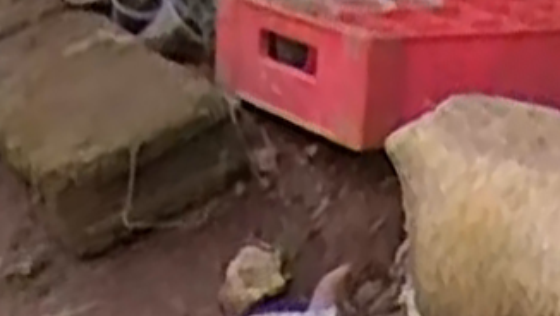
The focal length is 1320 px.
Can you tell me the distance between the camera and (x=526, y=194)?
1027 mm

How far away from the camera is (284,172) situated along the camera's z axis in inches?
52.65

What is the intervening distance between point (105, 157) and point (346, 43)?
0.854 feet

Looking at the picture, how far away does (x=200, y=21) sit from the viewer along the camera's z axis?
153.5 centimetres

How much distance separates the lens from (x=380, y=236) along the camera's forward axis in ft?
4.252

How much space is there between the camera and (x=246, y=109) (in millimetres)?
1370

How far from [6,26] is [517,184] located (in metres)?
0.682

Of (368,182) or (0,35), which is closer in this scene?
(368,182)

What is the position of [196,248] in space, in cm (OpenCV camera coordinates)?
(-8.1, 8.8, 128.9)

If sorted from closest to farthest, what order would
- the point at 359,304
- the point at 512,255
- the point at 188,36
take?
the point at 512,255
the point at 359,304
the point at 188,36

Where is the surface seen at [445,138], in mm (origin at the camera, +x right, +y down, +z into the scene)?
(136, -16, 1084)

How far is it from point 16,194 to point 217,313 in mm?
321

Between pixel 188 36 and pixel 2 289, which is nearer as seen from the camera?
pixel 2 289

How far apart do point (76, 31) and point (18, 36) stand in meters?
0.062

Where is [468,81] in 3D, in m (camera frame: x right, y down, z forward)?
(0.182, -0.074, 1.273)

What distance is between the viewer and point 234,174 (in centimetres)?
133.3

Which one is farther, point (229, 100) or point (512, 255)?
point (229, 100)

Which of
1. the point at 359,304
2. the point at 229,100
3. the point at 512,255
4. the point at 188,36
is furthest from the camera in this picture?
the point at 188,36

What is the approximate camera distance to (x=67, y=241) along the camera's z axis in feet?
4.275

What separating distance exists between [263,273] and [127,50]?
1.048ft

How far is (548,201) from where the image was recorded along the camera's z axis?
102.1cm

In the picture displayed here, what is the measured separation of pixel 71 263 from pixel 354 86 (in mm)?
333

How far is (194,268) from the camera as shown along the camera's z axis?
1273mm
